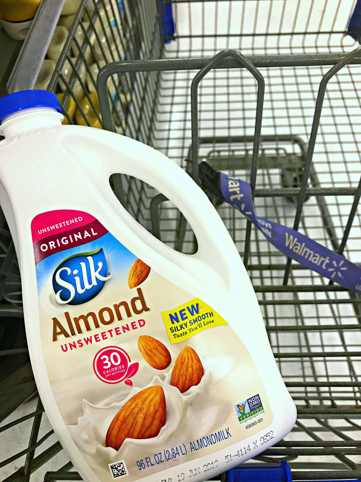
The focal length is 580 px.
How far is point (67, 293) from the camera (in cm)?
39.7
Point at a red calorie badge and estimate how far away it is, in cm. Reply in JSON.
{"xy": [114, 366], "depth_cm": 40.1}
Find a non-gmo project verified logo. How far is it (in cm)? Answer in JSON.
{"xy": [249, 408], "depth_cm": 40.4}
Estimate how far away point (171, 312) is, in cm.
40.7
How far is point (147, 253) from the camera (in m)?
0.407
